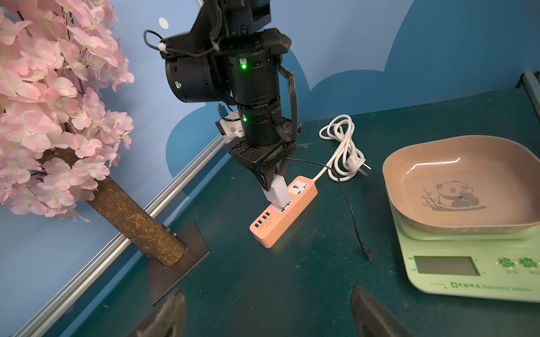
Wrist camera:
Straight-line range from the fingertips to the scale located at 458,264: 24.6 cm.
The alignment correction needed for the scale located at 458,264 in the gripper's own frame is 21.5 cm to the right and 8.3 cm down.
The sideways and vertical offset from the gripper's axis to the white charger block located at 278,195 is 2.1 cm to the right and 8.4 cm down.
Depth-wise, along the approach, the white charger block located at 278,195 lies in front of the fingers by 22.7 cm.
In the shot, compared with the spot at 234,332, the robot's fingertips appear higher.
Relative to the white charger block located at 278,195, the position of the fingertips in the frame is lower.
